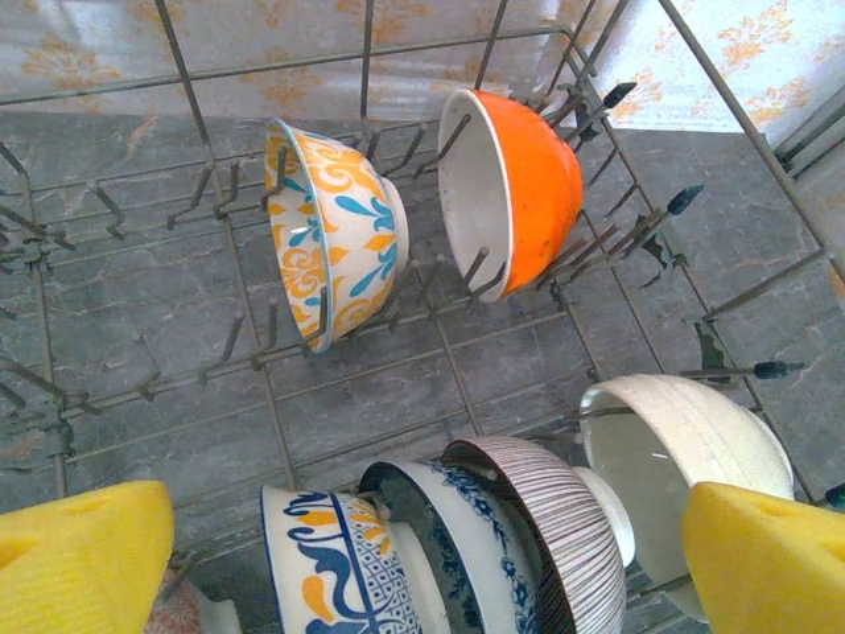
Question: Is the blue-and-yellow bowl seen at (x=324, y=568) positioned to the left or right of the gripper in this frame?
Answer: left

Question: fingertips to the blue-and-yellow bowl seen at (x=324, y=568), forward component along the gripper's pointing direction only? Report lengths in mm. Number only.
Answer: 47

Question: Give the up/down error between the gripper's forward axis and the blue-and-yellow bowl seen at (x=324, y=568), measured in the wrist camera view. Report lengths in mm.
Answer: down 78

